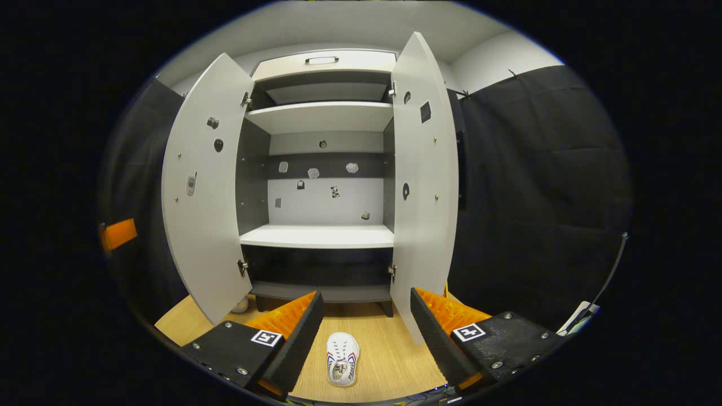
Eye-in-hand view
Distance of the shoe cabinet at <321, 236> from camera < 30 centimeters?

No

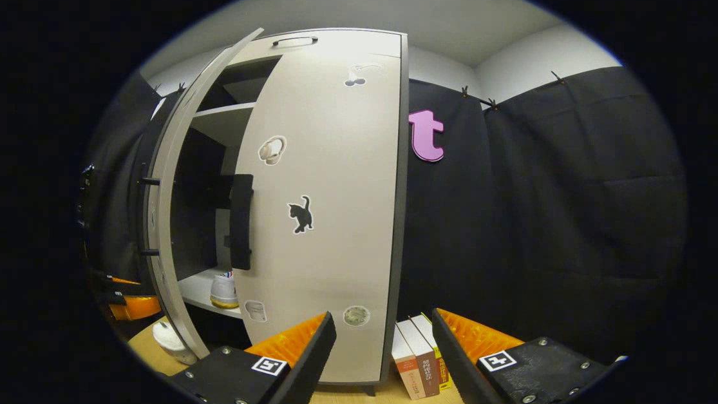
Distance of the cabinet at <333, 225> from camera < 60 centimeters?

Yes

